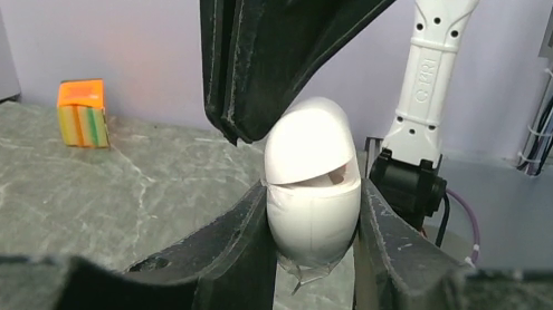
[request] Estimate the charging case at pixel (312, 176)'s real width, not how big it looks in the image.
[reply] 24 millimeters.
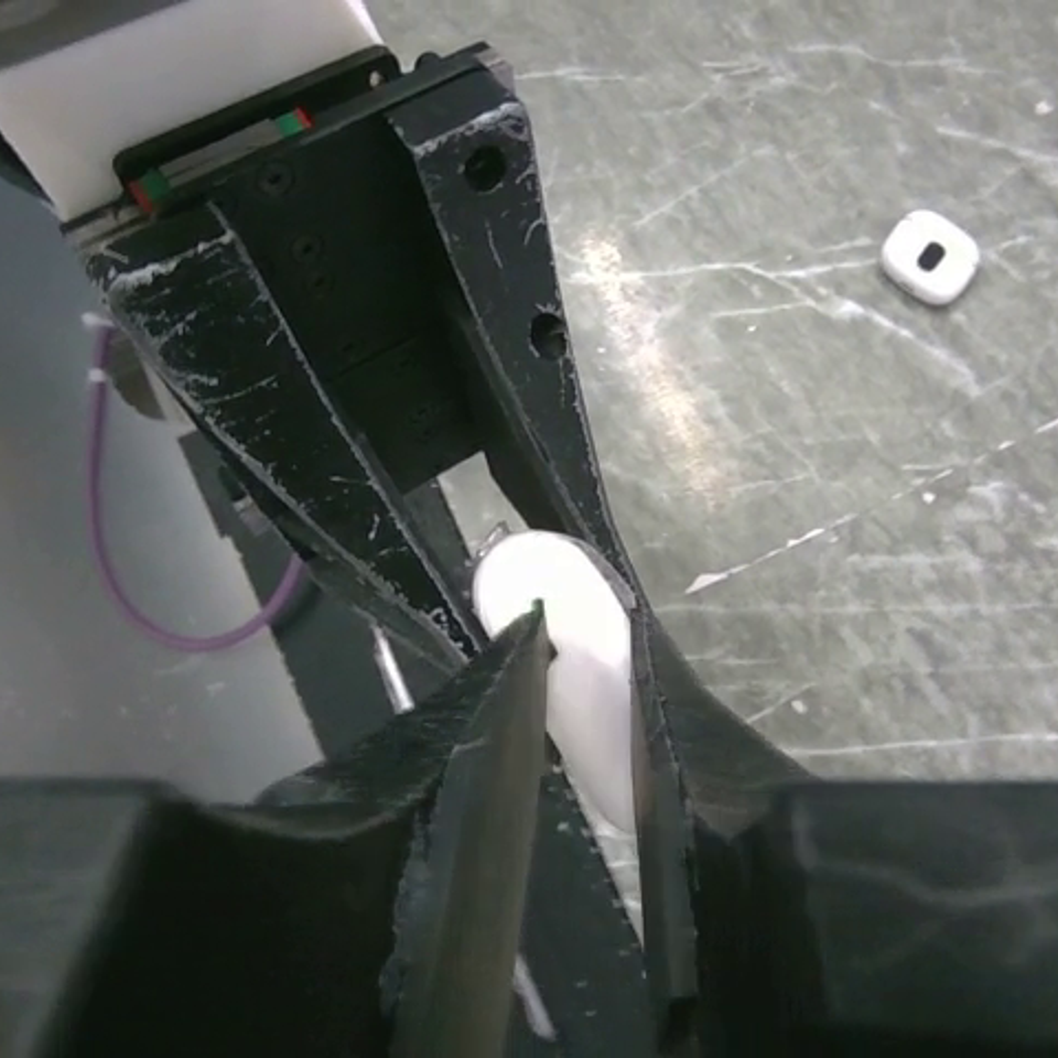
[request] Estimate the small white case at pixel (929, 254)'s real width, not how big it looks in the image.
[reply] 53 millimeters.
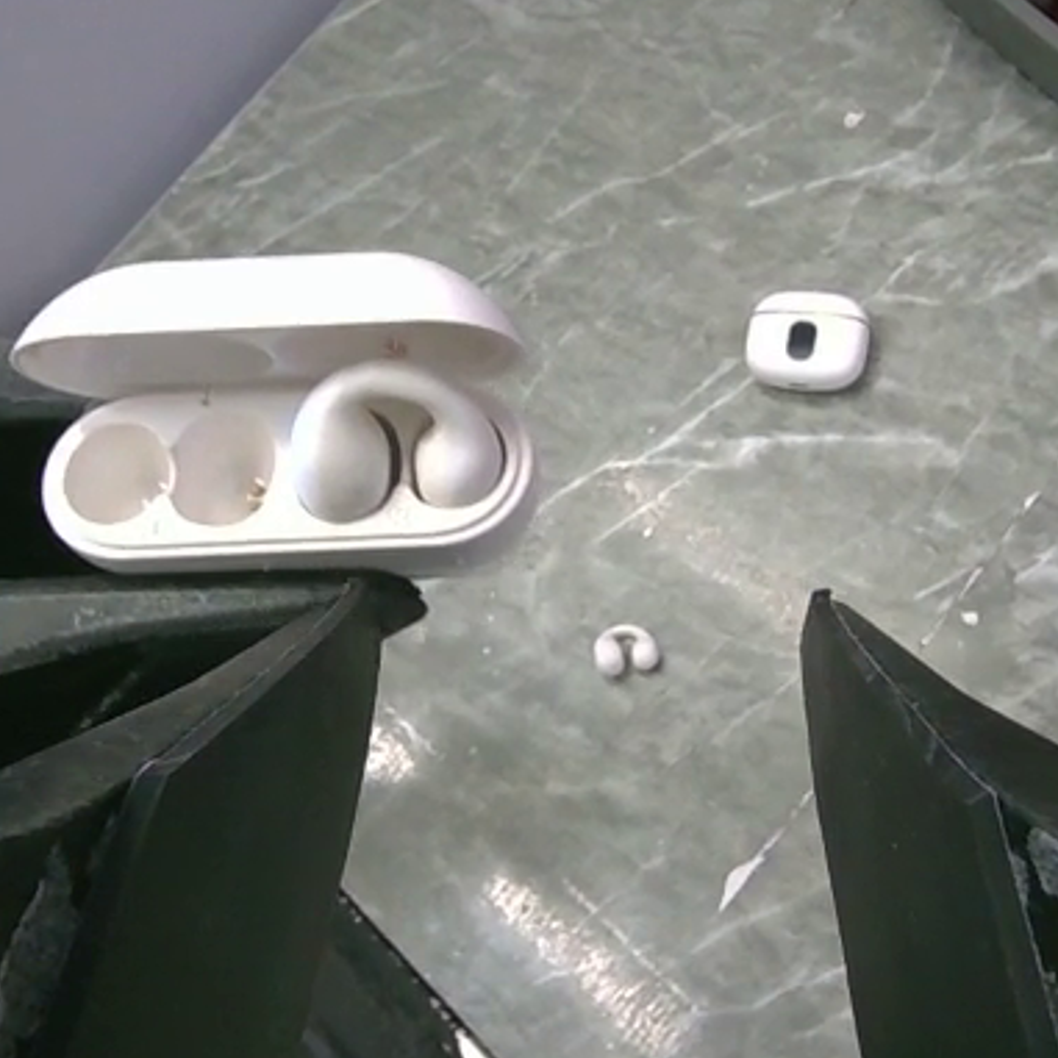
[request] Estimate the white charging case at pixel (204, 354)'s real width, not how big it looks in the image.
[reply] 41 millimeters.
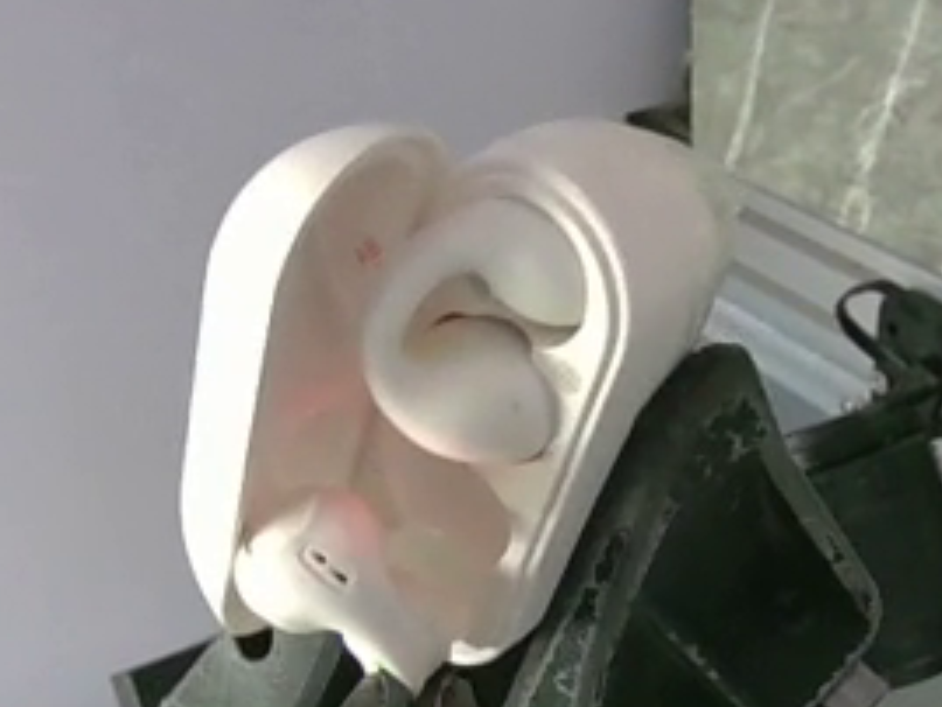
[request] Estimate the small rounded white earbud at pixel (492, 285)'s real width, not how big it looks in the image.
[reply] 16 millimeters.
